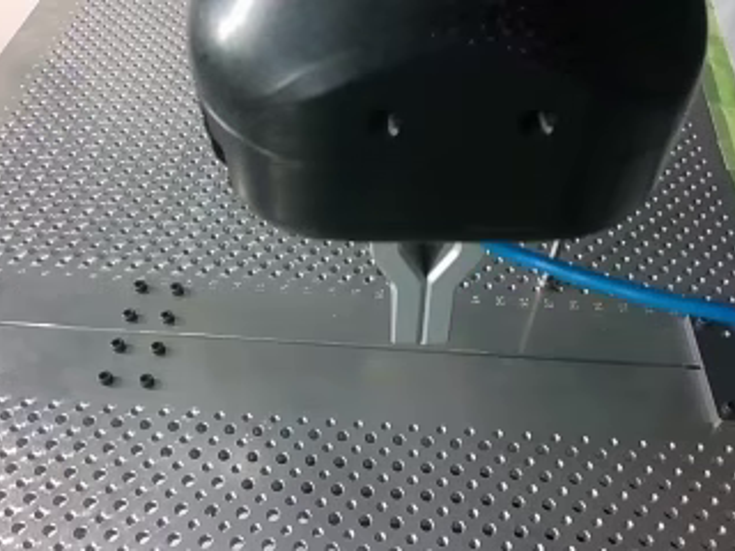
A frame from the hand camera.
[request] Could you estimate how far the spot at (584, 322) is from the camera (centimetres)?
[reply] about 56.2 centimeters
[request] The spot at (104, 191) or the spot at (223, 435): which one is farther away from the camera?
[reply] the spot at (104, 191)
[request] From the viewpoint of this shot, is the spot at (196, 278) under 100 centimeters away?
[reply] yes
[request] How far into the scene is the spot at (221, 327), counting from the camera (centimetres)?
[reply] about 55.2 centimeters
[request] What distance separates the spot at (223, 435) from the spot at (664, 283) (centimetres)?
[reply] about 38.2 centimeters
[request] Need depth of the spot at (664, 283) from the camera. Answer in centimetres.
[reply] about 59.2 centimeters
